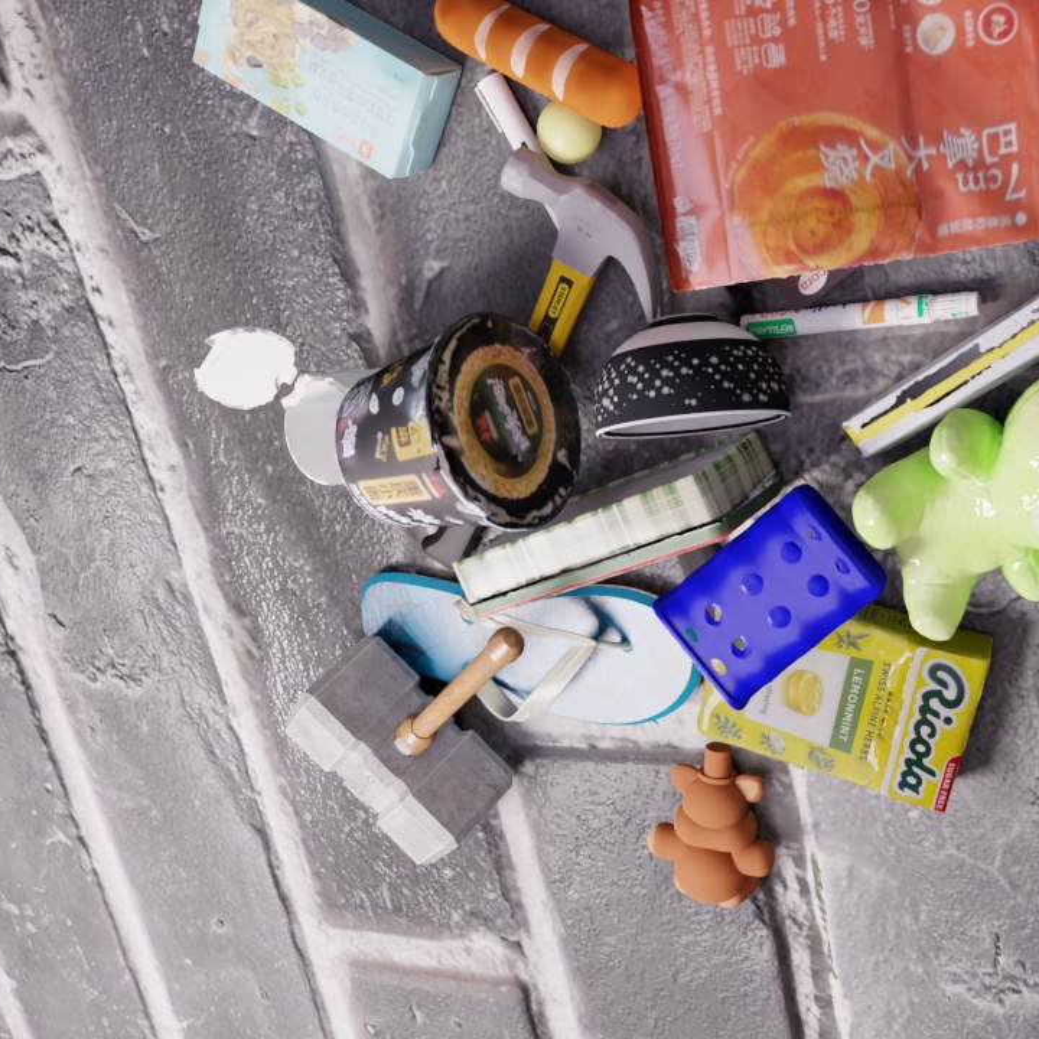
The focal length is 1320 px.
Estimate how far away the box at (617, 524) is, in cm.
87.2
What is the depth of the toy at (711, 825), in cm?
97.1
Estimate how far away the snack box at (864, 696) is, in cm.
87.7
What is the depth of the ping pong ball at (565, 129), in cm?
82.2
